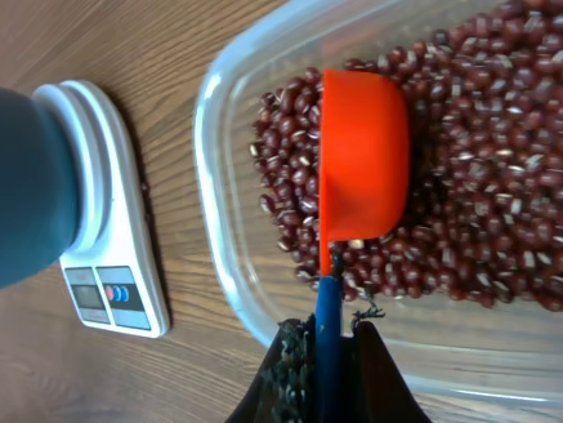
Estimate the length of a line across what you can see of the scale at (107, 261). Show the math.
Actual size ≈ 21.4 cm
Edges: (70, 82), (123, 332)
Size in pixels = √((123 − 70)² + (332 − 82)²) = 256 px
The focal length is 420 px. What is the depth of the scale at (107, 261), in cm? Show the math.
Distance = focal length × actual size / size in pixels = 420 × 21.4 / 256 = 35.1 cm
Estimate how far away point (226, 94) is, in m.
0.155
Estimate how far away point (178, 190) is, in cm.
30.8
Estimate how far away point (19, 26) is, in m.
0.463
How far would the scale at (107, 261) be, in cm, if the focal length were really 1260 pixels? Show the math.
Distance = focal length × actual size / size in pixels = 1260 × 21.4 / 256 = 105.3 cm
